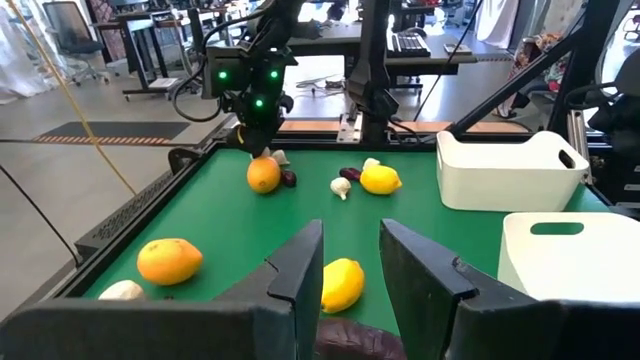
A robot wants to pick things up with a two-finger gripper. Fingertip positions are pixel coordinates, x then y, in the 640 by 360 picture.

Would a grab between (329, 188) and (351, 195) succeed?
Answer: Yes

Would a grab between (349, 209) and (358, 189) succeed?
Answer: No

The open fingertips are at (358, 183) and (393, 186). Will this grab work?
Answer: No

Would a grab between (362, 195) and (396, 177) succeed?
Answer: Yes

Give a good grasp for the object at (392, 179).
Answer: [[356, 182], [404, 191]]

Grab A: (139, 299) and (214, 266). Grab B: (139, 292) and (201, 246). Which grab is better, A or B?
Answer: B

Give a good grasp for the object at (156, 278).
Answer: [[135, 283], [207, 251]]

